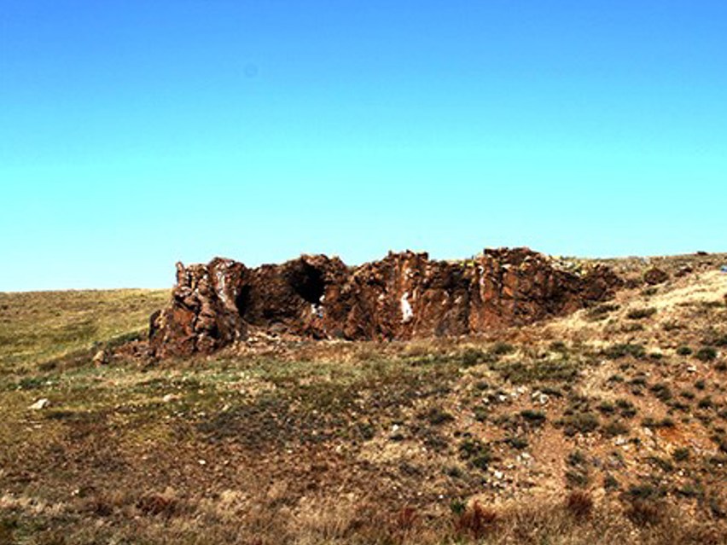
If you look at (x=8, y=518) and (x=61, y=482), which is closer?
(x=8, y=518)

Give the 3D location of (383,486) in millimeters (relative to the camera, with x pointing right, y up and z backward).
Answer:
(681, -7268, -20854)

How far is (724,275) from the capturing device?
148ft

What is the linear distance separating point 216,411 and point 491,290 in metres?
24.2

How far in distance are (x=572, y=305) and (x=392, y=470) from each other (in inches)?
1087

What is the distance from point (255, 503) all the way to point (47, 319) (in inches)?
2670

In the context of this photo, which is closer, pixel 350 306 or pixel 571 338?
pixel 571 338

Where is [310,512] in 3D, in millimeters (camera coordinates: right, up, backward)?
(-1528, -6875, -17638)

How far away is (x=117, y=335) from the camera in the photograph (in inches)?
2250

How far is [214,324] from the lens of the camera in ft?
141

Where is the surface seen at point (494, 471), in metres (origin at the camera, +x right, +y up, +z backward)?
(4.73, -7.19, -22.18)

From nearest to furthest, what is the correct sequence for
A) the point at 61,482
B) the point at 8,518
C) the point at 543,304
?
the point at 8,518
the point at 61,482
the point at 543,304

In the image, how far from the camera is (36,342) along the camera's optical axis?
6265cm

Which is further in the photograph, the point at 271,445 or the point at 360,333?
the point at 360,333

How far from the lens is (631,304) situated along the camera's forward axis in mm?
42221

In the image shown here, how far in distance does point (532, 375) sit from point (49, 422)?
72.5 feet

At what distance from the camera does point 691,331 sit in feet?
112

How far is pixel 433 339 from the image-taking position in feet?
139

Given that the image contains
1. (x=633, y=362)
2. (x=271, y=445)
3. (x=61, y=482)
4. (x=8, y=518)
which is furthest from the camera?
(x=633, y=362)

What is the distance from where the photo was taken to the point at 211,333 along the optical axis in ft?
140

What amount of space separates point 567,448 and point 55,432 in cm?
2035

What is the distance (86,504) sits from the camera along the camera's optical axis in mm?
17393

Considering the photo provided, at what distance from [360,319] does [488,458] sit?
2574 centimetres
